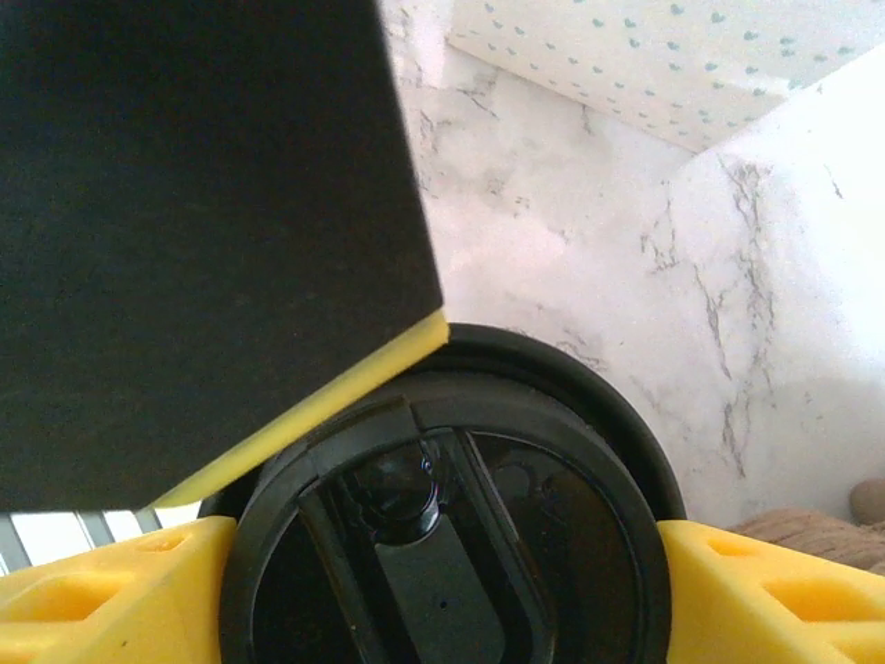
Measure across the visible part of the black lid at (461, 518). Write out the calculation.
Physical size ≈ 6.1 cm
Edge pixels: (242, 518), (653, 518)
Size in pixels = 653 - 242 = 411 px
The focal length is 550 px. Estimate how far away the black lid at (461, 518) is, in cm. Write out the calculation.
Depth = focal length * physical size / size in pixels = 550 * 6.1 / 411 = 8.2 cm
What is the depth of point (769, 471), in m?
0.216
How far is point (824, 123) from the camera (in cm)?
22.2
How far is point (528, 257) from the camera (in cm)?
21.1
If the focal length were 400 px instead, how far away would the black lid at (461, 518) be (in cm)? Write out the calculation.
Depth = focal length * physical size / size in pixels = 400 * 6.1 / 411 = 5.9 cm
